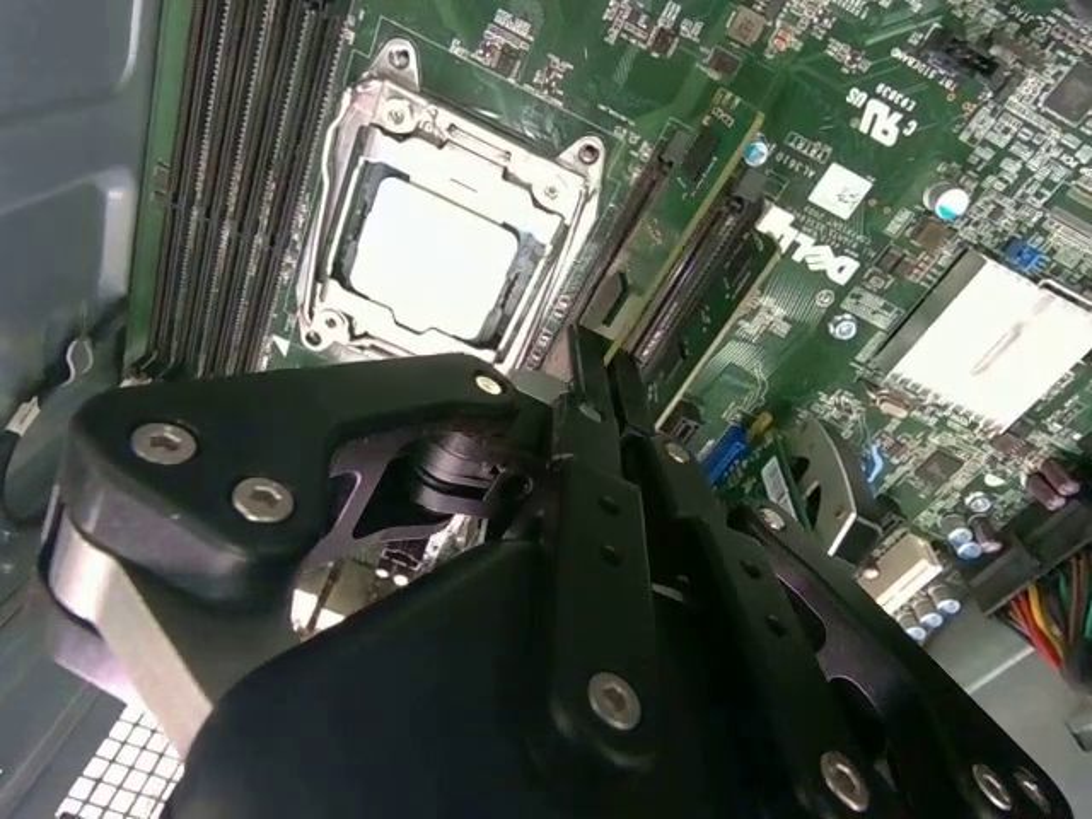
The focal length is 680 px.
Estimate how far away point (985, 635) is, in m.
0.249
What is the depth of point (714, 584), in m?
0.090
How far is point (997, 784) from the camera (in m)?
0.079
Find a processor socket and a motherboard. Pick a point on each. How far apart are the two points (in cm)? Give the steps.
Processor socket: pixel (449, 231), depth ≈ 19.6 cm
Motherboard: pixel (816, 205), depth ≈ 18.8 cm
Difference across the image ≈ 10.4 cm
Depth difference = 19.6 - 18.8 = 0.8 cm
Total distance = sqrt(difference across the image^2 + depth difference^2) = sqrt(10.4^2 + 0.8^2) = 10.4 cm
